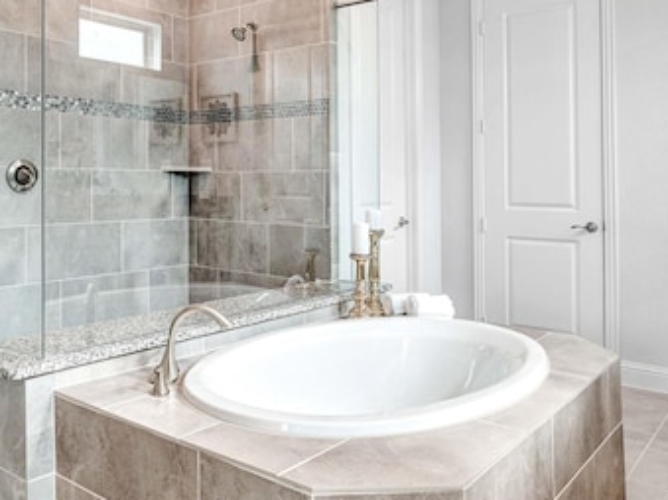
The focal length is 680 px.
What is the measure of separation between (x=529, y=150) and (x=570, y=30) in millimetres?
662

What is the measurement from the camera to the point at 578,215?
3758mm

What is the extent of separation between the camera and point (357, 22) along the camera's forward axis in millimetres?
3225

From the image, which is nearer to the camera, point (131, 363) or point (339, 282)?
point (131, 363)

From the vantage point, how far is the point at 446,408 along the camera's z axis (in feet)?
5.17

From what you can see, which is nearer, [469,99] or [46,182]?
[46,182]

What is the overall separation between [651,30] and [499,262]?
141 cm

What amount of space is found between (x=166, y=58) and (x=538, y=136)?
2174mm

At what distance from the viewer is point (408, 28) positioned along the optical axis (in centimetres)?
387

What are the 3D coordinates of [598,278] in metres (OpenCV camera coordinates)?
(1.34, 0.13, 3.73)

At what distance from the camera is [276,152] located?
9.35 feet

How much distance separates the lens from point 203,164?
8.80 ft

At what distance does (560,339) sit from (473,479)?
1.18 meters

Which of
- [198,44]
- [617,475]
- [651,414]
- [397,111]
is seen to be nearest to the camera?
[617,475]

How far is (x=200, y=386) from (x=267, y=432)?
0.29 m

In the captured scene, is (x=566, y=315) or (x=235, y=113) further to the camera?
(x=566, y=315)

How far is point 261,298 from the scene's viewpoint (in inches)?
104

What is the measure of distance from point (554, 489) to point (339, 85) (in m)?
1.98

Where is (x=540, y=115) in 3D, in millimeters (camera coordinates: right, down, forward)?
(1108, -741, 3804)

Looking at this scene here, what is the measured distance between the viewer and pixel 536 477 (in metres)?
1.60

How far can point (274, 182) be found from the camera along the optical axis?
2.86 m

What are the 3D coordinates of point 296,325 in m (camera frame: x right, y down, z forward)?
(-0.15, 0.28, 2.56)

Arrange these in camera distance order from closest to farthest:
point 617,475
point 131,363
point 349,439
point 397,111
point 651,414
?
point 349,439
point 131,363
point 617,475
point 651,414
point 397,111
